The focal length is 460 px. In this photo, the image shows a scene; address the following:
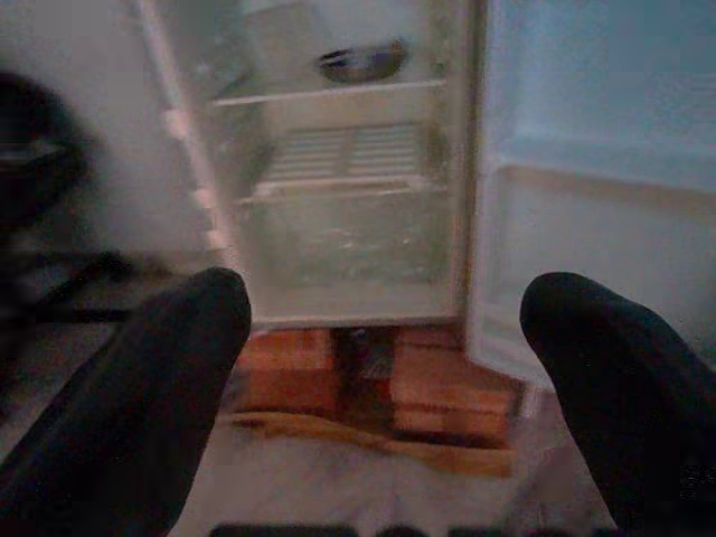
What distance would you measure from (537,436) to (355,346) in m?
0.439

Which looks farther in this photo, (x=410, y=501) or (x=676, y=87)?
(x=410, y=501)

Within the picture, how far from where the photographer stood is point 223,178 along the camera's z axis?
0.768 m

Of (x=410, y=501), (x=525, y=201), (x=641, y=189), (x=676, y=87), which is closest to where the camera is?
(x=676, y=87)

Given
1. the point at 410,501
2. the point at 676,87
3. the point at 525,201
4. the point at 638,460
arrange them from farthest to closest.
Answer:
the point at 410,501 > the point at 525,201 > the point at 676,87 > the point at 638,460

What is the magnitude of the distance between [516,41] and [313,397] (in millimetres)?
735

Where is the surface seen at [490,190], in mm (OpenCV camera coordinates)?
(155, -92, 541)

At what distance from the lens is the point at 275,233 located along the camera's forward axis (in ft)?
2.957

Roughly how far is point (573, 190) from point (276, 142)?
60.9 cm

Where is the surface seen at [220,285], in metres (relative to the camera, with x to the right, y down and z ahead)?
(-0.028, 0.003, 0.092)

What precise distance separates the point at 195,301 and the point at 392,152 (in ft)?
2.621

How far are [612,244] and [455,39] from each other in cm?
32.4

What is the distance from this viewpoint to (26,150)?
103.8 centimetres

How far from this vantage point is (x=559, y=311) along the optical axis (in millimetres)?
90

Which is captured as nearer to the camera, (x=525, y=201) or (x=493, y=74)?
(x=493, y=74)

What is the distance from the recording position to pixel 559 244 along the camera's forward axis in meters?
0.608

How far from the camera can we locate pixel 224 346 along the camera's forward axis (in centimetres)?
9.0

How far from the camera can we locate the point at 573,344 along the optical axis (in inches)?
3.38

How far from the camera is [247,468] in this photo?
2.989 feet

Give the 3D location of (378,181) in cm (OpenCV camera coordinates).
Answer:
(3.3, -14.9, 78.5)

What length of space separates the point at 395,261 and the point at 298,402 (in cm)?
35.0

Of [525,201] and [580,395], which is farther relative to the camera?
[525,201]

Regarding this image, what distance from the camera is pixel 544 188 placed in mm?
567
